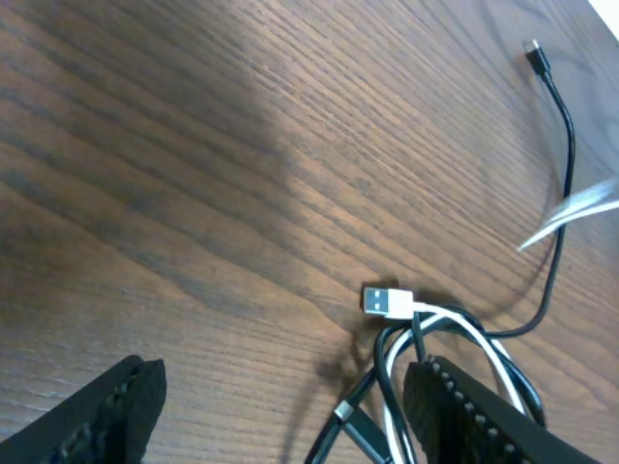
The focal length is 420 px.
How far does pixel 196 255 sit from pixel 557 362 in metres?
0.294

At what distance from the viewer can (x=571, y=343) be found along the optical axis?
0.338 m

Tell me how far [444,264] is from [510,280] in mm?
72

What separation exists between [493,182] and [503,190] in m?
0.013

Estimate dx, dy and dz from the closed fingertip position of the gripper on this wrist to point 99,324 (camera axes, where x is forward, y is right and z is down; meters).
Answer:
(0.045, -0.066, -0.002)

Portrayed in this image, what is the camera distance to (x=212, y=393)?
0.532ft

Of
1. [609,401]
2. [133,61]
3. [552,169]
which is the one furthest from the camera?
[609,401]

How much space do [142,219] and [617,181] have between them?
0.440m

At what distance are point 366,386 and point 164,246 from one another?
118 millimetres

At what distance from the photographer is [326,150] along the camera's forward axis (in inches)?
8.03

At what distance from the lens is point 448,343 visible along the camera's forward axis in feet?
0.815

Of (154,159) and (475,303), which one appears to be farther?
(475,303)

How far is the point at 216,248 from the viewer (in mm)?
167

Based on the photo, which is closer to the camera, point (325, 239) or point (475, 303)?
point (325, 239)

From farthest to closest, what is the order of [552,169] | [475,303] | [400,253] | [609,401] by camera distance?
1. [609,401]
2. [552,169]
3. [475,303]
4. [400,253]

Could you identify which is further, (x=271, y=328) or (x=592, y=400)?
(x=592, y=400)

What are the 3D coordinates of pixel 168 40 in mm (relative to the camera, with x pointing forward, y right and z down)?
(161, -55, -75)

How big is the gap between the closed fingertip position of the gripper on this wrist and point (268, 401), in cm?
9.1

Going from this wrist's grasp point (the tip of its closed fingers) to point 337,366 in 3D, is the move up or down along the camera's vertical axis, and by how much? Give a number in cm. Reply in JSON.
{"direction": "down", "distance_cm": 3.0}

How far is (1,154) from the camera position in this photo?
126 mm

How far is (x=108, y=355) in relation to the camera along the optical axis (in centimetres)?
14.1

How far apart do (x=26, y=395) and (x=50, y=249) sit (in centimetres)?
4.6

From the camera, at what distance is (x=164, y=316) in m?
0.154

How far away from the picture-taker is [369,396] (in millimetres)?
209

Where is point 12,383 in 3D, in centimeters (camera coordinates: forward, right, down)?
(12.4, -9.3, 4.7)

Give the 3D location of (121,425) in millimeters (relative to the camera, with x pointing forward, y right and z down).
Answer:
(78, -36, 37)

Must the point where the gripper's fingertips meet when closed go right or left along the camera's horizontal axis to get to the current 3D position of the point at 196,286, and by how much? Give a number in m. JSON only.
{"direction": "left", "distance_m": 0.038}
